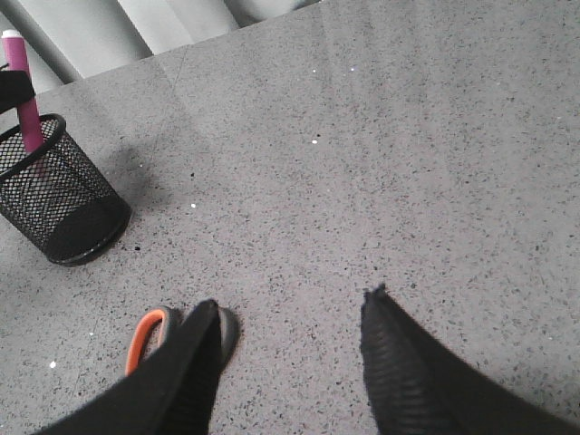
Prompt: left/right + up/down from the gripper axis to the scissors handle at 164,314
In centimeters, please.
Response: It's 8.8cm to the left and 10.7cm down in the gripper's frame.

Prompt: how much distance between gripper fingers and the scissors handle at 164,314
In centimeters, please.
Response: 21.7cm from the fingertips.

